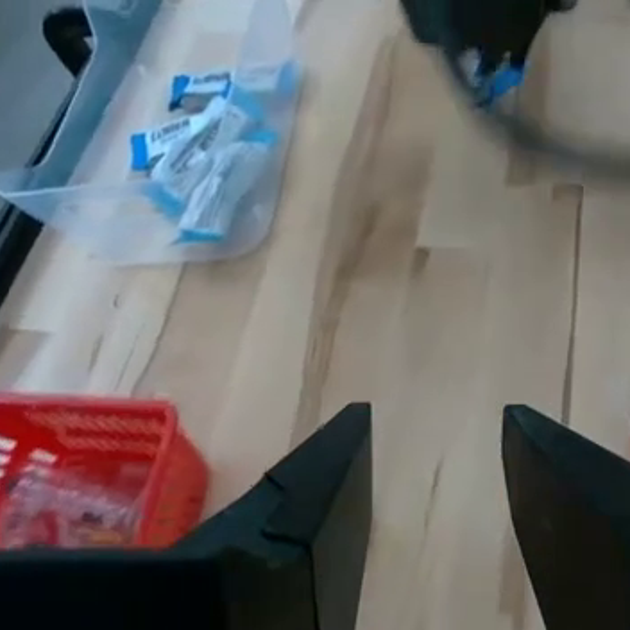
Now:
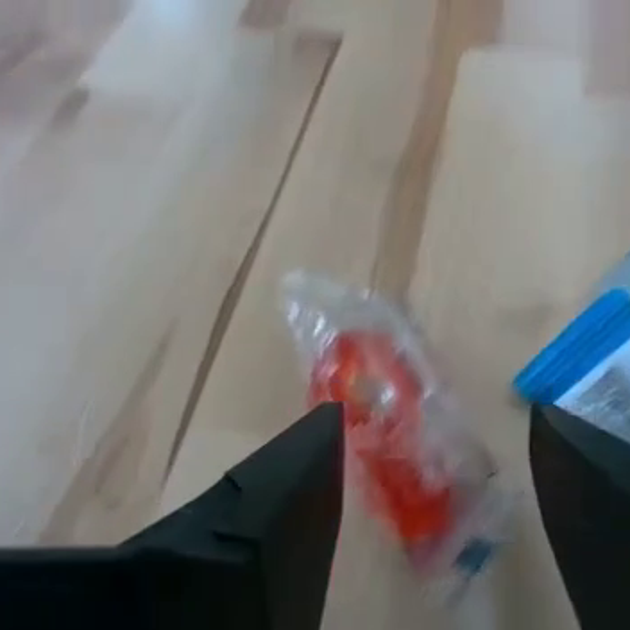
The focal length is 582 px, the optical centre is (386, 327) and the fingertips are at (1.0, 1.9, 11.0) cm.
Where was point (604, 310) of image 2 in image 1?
out of view
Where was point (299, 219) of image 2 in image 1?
[593, 339]
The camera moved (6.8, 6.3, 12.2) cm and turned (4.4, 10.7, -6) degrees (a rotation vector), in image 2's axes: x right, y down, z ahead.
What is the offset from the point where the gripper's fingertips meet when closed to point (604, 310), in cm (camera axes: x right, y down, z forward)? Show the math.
Same point in image 1: out of view, so can't triangulate
Depth by eye ~ 13.5 cm
Right of the camera = (x - centre x) * depth / focal length = (604 - 386) * 13.5 / 582 = 5.1 cm
Down from the camera = (y - centre y) * depth / focal length = (310 - 327) * 13.5 / 582 = -0.4 cm
Offset = (right, down, depth) - fingertips = (5.1, -0.4, 13.5) - (1.0, 1.9, 11.0) = (4.1, -2.3, 2.5) cm
Between the fingers? no
